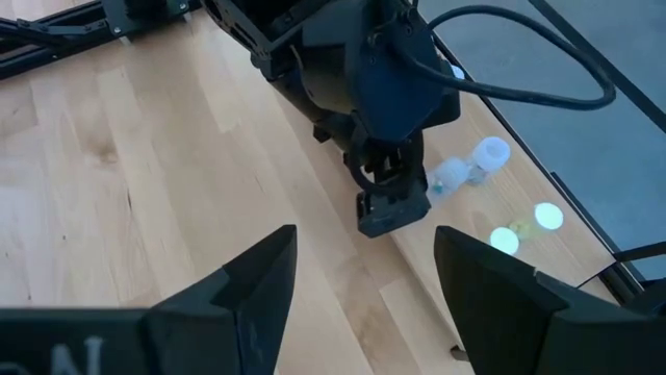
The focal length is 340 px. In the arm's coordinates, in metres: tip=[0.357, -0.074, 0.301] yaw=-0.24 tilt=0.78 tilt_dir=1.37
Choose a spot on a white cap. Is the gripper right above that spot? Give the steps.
White cap: at (491, 154)
Where the gripper would land: (349, 309)
Gap right in the image ~ 0.149 m
Gap up in the image ~ 0.144 m
Image right, in the arm's axes = (cos(yaw), sin(yaw)) = (cos(-0.24), sin(-0.24)) = (0.971, -0.238)
Image up, in the arm's axes = (-sin(yaw), cos(yaw)) = (0.238, 0.971)
Move = gap right * image right + gap up * image up = 0.149 * (0.971, -0.238) + 0.144 * (0.238, 0.971) = (0.179, 0.104) m
Goal = tip + move = (0.357, -0.074) + (0.179, 0.104) = (0.536, 0.030) m
Distance to move = sqrt(0.179**2 + 0.104**2) = 0.207 m
Lined up (within 0.02 m)? 0.207 >= 0.02, so no
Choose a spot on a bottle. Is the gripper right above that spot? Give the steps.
Bottle: at (450, 175)
Where the gripper would land: (349, 309)
Gap right in the image ~ 0.116 m
Gap up in the image ~ 0.139 m
Image right, in the arm's axes = (cos(yaw), sin(yaw)) = (cos(-0.24), sin(-0.24)) = (0.971, -0.238)
Image up, in the arm's axes = (-sin(yaw), cos(yaw)) = (0.238, 0.971)
Move = gap right * image right + gap up * image up = 0.116 * (0.971, -0.238) + 0.139 * (0.238, 0.971) = (0.146, 0.107) m
Goal = tip + move = (0.357, -0.074) + (0.146, 0.107) = (0.503, 0.033) m
Distance to move = sqrt(0.146**2 + 0.107**2) = 0.181 m
Lined up (within 0.02 m)? 0.181 >= 0.02, so no
